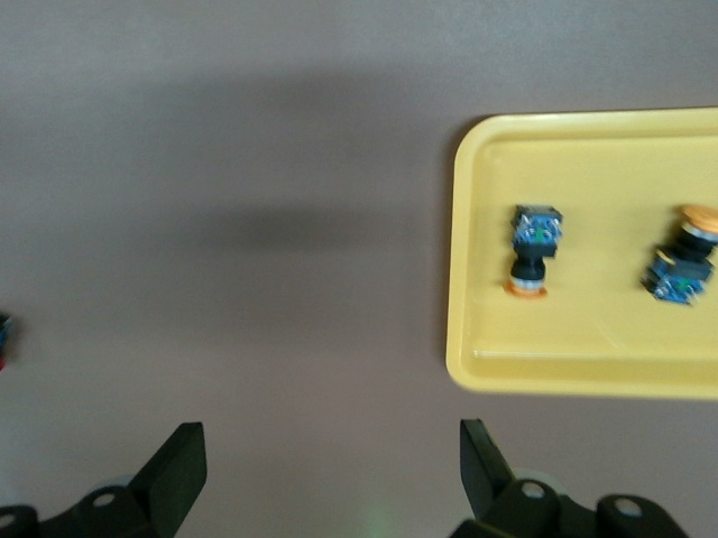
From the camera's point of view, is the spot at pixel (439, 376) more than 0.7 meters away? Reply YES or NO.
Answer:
NO
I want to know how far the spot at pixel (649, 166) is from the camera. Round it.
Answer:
0.35 meters
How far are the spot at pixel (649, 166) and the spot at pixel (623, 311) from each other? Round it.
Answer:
0.14 meters
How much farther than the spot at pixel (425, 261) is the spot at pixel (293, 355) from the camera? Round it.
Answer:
0.07 meters
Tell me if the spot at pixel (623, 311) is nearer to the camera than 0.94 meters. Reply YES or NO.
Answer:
YES
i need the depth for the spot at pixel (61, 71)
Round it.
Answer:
0.37 meters
